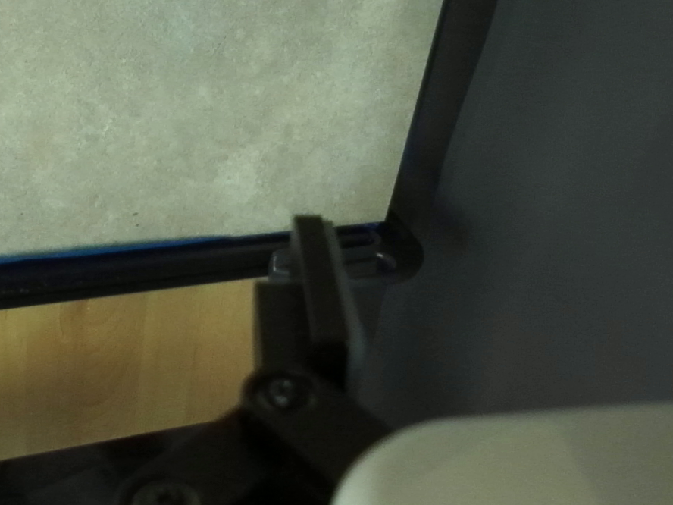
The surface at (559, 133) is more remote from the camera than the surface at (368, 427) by 36cm.
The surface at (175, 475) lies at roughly 10cm from the camera.
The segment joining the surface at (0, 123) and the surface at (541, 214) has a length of 30cm.
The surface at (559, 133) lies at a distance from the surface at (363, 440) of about 39cm.
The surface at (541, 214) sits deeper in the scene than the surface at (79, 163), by 8cm.
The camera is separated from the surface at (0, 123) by 37cm.
